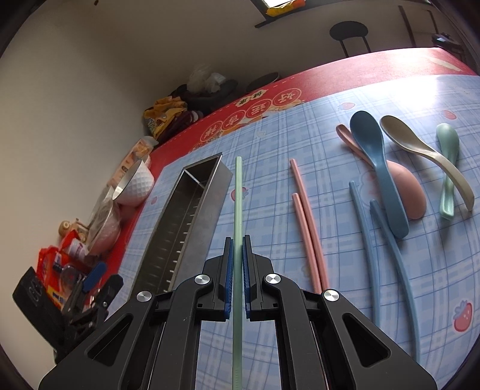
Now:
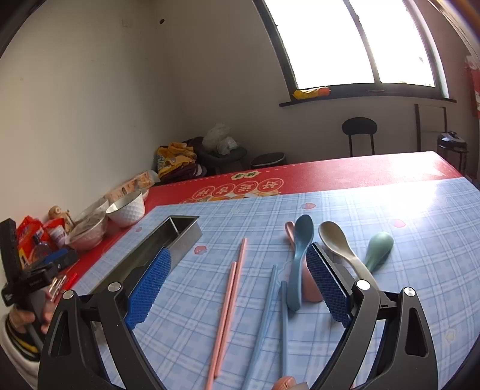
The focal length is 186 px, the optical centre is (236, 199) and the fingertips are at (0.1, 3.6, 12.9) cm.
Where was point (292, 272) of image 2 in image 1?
[379, 185]
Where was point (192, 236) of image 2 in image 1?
[221, 180]
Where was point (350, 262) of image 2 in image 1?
[435, 160]
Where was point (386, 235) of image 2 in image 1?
[448, 126]
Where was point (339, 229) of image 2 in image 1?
[402, 123]
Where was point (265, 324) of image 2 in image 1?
[375, 267]
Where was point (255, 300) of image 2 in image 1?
[347, 238]
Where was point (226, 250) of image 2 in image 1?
[274, 182]
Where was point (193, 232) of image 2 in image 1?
[221, 175]
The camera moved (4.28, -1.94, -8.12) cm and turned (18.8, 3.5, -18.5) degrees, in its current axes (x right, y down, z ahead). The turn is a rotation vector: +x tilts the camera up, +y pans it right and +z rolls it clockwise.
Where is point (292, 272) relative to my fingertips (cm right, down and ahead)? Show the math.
Same point in image 1: (379, 185)
Lens distortion: too large to triangulate
Depth by eye ≈ 20.2 cm
Right of the camera ≈ 6.6 cm
Down from the camera ≈ 8.7 cm
From the fingertips = (right, down, depth) - fingertips = (6.6, 8.7, 20.2) - (0.1, 3.6, 12.9) = (6.5, 5.1, 7.3) cm
Is that point where the fingertips would close? no
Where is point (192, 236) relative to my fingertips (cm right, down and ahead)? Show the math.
Same point in image 1: (221, 180)
Lens distortion: too large to triangulate
Depth by eye ≈ 34.2 cm
Right of the camera ≈ -8.4 cm
Down from the camera ≈ 7.0 cm
From the fingertips = (right, down, depth) - fingertips = (-8.4, 7.0, 34.2) - (0.1, 3.6, 12.9) = (-8.5, 3.4, 21.3) cm
Is that point where the fingertips would close? no
